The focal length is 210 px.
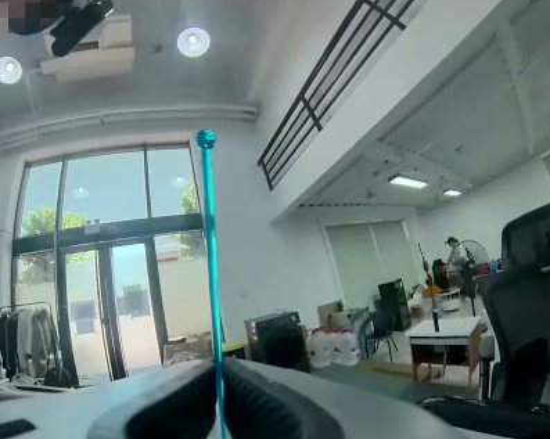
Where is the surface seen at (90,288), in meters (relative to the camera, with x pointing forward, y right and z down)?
(2.259, -2.755, 0.972)

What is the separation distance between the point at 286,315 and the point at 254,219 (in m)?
1.785

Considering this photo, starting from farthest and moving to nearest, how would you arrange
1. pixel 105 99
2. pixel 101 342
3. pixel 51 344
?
1. pixel 105 99
2. pixel 101 342
3. pixel 51 344

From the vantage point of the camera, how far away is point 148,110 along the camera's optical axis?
3.241 metres

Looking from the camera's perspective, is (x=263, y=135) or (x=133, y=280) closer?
(x=133, y=280)

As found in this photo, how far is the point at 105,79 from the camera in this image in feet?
8.953

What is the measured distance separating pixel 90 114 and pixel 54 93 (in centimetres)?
94.3

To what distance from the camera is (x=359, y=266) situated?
430.8 cm

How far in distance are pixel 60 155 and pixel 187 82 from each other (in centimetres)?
287.0

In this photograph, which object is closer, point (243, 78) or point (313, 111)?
point (313, 111)

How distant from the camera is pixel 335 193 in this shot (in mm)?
3885

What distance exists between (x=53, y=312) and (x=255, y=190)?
3998 millimetres

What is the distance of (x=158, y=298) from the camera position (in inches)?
104.95

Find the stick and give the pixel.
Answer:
(211,269)

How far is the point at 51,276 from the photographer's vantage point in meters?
2.007

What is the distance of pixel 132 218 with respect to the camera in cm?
297.1

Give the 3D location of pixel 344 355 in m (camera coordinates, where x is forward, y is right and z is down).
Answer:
(2.443, 1.003, 1.730)

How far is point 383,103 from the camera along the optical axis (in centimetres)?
178.6
